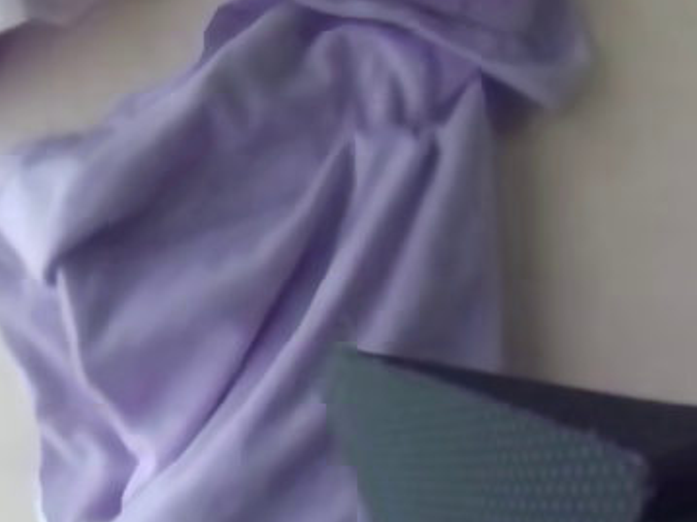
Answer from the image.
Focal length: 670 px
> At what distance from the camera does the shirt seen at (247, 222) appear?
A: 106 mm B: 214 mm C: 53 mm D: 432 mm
B
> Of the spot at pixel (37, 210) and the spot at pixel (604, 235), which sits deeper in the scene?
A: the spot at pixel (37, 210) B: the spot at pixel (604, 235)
B
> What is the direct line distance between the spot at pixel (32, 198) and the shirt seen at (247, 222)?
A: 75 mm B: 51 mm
A
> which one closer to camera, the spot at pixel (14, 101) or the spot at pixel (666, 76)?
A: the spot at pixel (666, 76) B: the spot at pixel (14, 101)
A
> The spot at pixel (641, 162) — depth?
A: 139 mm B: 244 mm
B
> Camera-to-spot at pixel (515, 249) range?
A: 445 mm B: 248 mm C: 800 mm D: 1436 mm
B
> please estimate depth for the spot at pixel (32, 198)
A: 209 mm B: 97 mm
A
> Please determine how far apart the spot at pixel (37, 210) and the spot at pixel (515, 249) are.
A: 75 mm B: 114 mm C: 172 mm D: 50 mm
C
